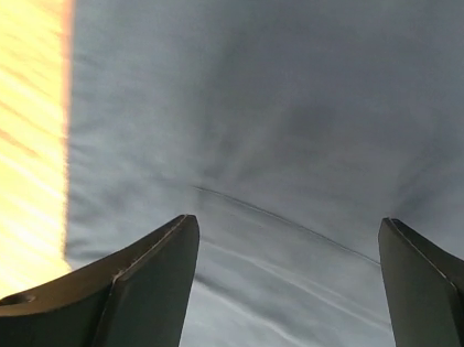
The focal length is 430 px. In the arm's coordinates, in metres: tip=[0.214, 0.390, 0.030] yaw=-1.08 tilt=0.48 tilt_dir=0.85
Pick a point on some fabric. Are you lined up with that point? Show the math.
Fabric: pixel (293, 79)
Going straight down, the gripper lands at: (292, 209)
Error right in the image ≈ 0.000 m
Error up in the image ≈ 0.049 m
Image right, in the arm's axes = (cos(yaw), sin(yaw)) = (cos(-1.08), sin(-1.08)) = (0.471, -0.882)
Image up, in the arm's axes = (-sin(yaw), cos(yaw)) = (0.882, 0.471)
Move = error right * image right + error up * image up = 0.000 * (0.471, -0.882) + 0.049 * (0.882, 0.471) = (0.043, 0.023) m
New position = tip + move = (0.214, 0.390) + (0.043, 0.023) = (0.257, 0.413) m
Length of the move = sqrt(0.043^2 + 0.023^2) = 0.049 m
Lined up (within 0.02 m)? 0.049 >= 0.02, so no
